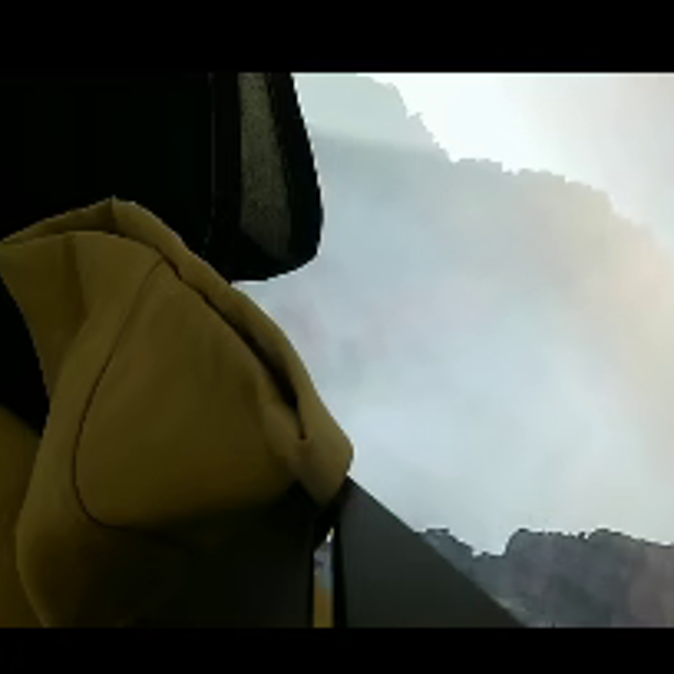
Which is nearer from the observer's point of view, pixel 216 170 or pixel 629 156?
pixel 216 170

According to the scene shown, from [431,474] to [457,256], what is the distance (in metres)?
0.13

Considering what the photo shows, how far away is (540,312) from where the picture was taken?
50.1cm

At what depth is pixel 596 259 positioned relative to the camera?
1.733ft

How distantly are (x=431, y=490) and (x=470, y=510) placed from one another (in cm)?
2.7

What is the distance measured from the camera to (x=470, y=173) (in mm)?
505

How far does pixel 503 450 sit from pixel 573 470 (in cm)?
5.0

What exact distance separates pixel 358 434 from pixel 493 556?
0.349 feet

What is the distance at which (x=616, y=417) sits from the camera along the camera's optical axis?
0.51 meters

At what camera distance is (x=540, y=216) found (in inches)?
20.40

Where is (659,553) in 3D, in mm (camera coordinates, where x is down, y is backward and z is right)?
(135, -494, 200)

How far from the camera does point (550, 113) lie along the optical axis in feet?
1.77

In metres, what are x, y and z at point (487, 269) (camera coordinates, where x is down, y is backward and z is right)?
(-0.042, -0.493, 0.092)

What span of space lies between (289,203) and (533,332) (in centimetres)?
17.9

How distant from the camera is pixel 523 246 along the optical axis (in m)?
0.51

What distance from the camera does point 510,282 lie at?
49.8 centimetres

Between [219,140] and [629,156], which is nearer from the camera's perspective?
[219,140]

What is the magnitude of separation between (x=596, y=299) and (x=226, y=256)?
0.26m

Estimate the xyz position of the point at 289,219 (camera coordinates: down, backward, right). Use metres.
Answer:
(-0.061, -0.415, -0.025)

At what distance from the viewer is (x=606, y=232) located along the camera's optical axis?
537mm
